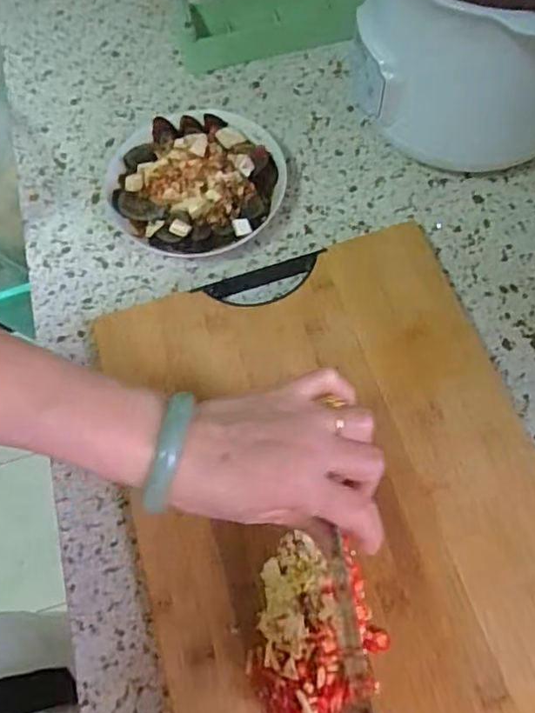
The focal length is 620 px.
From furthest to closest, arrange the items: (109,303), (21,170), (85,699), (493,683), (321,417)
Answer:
(21,170)
(109,303)
(85,699)
(493,683)
(321,417)

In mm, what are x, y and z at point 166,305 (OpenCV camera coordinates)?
(-85, -44, 522)

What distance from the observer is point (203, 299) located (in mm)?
521

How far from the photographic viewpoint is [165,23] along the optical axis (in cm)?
68.6

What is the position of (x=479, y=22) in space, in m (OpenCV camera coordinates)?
(0.148, -0.233, 0.407)

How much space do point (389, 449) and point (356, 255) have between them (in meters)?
0.169

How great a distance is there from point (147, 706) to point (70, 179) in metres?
0.462

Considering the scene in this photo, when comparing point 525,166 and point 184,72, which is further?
point 184,72

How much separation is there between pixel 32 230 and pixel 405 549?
1.429 feet

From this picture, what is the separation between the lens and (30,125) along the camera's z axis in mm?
651

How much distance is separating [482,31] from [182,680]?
0.480m

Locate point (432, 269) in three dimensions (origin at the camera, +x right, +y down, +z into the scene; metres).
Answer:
(0.137, -0.073, 0.503)

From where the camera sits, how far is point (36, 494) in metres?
1.309

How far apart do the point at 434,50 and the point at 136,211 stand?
0.943 ft

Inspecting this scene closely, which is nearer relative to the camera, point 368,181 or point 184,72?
point 368,181

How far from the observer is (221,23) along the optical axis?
64.2 centimetres

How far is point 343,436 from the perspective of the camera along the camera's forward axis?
35.1 cm

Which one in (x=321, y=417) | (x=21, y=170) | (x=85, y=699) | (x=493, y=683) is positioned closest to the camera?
(x=321, y=417)

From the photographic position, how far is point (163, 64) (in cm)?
66.2

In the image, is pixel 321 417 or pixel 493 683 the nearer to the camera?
pixel 321 417

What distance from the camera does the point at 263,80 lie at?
642mm

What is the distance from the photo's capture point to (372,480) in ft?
1.166

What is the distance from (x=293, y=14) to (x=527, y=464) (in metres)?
0.517
